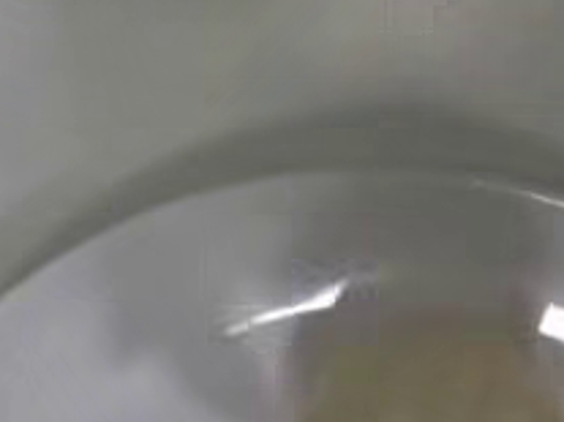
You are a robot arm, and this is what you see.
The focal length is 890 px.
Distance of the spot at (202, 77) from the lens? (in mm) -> Roughly 260 mm.
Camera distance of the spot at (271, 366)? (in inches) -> The spot at (271, 366) sits about 9.5 in away.
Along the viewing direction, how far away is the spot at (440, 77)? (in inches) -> About 10.3 in from the camera.
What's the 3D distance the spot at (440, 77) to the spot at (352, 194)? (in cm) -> 5.4 cm or so.
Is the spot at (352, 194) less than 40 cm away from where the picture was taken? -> yep
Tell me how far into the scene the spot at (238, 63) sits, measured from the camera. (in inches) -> Maybe 10.3 in.
